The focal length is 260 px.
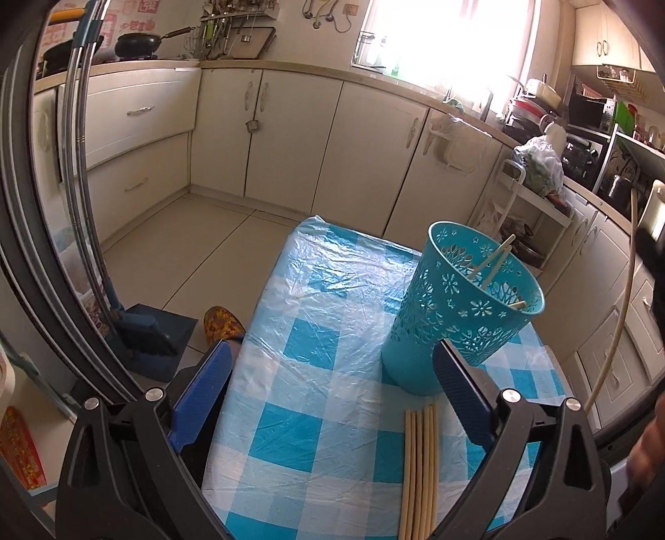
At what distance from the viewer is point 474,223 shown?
104.5 centimetres

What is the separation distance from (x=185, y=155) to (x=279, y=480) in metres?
1.415

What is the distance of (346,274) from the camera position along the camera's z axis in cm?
38.0

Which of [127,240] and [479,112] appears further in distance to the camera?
[479,112]

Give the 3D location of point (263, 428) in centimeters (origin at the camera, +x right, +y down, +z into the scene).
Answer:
(-5.9, 13.9, 18.7)

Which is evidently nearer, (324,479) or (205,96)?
(324,479)

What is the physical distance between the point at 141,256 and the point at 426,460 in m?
1.140

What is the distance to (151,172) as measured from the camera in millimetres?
902

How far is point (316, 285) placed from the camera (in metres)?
0.347

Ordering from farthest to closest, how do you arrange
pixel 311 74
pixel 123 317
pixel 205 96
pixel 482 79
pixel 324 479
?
pixel 482 79
pixel 205 96
pixel 311 74
pixel 123 317
pixel 324 479

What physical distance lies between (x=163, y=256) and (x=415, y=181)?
3.677ft

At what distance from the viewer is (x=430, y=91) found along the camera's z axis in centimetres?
119.6

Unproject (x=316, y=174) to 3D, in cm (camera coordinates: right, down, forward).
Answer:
(-6.5, -43.6, 111.1)

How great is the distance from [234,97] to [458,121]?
3.158 ft

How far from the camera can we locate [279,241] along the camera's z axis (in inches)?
44.91

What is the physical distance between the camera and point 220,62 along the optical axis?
2.684 ft

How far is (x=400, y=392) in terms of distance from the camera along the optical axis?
0.250 m

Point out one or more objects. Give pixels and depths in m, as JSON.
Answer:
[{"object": "checked table", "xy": [316, 341], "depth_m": 0.280}, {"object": "teal holder", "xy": [461, 308], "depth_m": 0.172}, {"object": "loose chopsticks", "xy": [419, 470], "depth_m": 0.177}]
